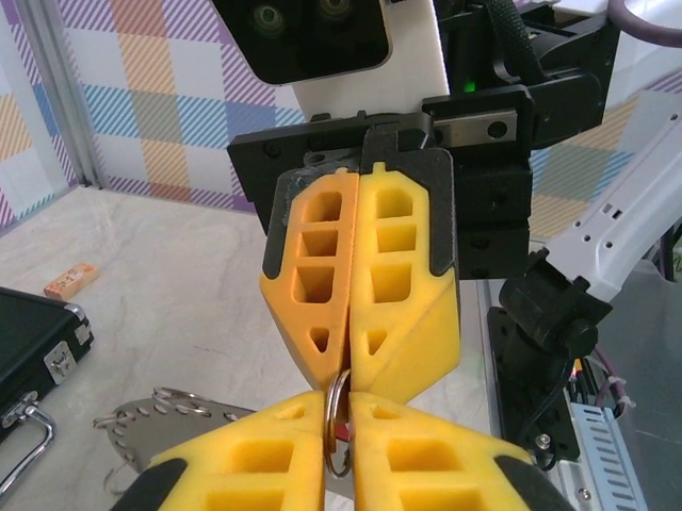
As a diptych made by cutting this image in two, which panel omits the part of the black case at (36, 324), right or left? Right.
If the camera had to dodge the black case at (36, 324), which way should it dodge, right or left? Right.
